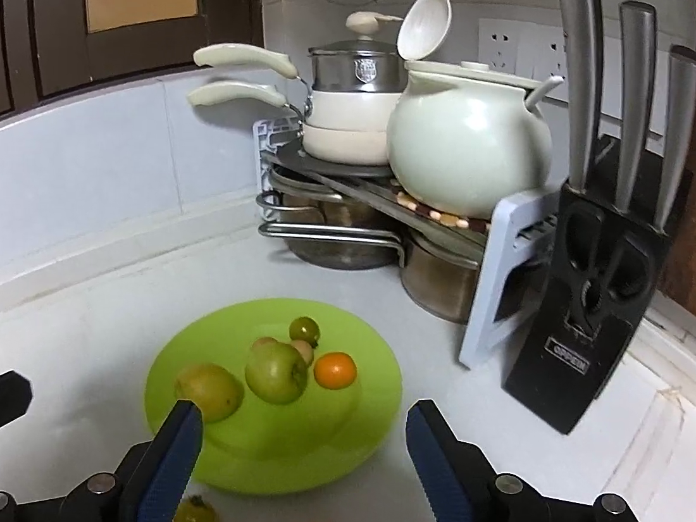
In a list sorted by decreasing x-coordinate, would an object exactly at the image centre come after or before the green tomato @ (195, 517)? before
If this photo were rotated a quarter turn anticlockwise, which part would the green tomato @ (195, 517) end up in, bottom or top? bottom
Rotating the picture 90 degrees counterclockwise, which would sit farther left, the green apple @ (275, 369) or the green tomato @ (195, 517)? the green apple
